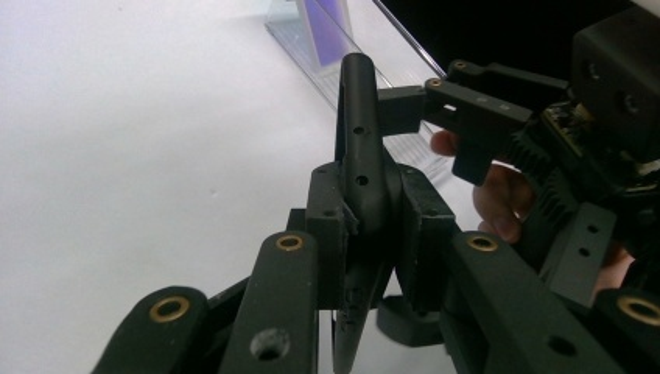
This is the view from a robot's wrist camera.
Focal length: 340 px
**For my depth test, please say which of the thin wall seen at (361,187) and the spot at pixel (92,72) is the farther object.**
the spot at pixel (92,72)

**How far is the spot at pixel (523,209) located from the thin wall seen at (361,187)?**
13.5 centimeters

**Tell me how far into the scene the spot at pixel (35,250) sits, measured from the camera.**
19.8 centimeters

**closer one? the spot at pixel (523,209) / the spot at pixel (595,234)**
the spot at pixel (595,234)

**Give an estimate of the distance between the spot at pixel (192,217) and the spot at pixel (35,250).**
9.0 centimeters

**whether the spot at pixel (192,217) is farther from the viewer than the spot at pixel (251,92)
(Y/N)**
N

